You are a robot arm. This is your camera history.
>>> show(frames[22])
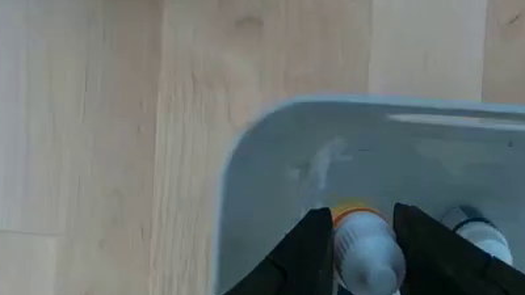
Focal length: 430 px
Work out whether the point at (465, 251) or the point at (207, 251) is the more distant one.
the point at (207, 251)
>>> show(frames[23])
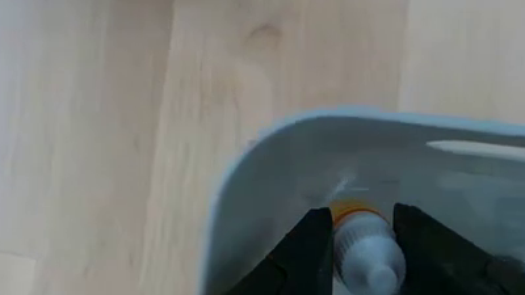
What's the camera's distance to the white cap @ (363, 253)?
approx. 8.7 cm
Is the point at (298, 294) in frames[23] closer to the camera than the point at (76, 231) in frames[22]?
yes
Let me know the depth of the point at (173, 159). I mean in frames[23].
approx. 17.0 cm
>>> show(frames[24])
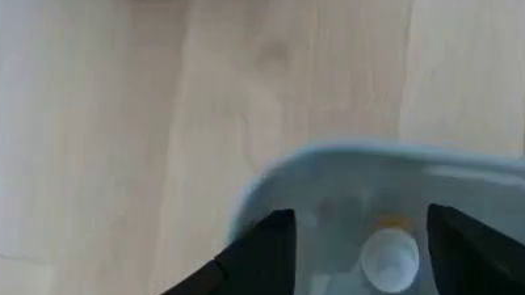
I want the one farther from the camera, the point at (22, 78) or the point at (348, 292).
the point at (22, 78)
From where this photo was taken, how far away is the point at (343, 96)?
approx. 16.2 cm
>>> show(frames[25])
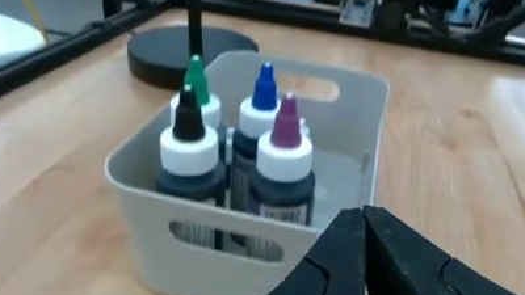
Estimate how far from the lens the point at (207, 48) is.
approx. 51.7 cm
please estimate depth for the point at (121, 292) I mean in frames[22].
approx. 20.1 cm
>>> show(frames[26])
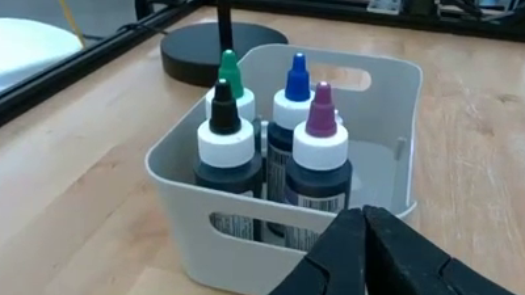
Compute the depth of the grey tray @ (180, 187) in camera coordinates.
approx. 20.2 cm
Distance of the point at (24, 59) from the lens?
approx. 113.4 cm
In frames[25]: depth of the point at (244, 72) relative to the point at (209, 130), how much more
approx. 15.1 cm
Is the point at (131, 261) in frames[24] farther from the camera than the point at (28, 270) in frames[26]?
no
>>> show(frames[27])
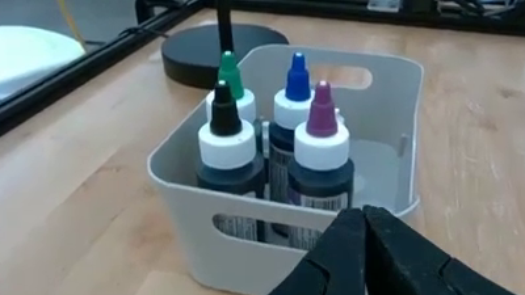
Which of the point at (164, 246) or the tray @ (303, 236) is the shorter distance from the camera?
the tray @ (303, 236)
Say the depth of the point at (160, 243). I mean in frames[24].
approx. 18.1 cm
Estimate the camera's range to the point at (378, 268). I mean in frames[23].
approx. 8.4 cm
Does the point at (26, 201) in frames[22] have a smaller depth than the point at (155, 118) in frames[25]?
yes
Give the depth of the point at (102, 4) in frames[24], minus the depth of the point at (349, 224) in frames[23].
10.1 cm
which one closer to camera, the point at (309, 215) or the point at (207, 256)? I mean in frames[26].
the point at (309, 215)
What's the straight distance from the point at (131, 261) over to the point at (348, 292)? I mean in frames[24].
approx. 9.1 cm
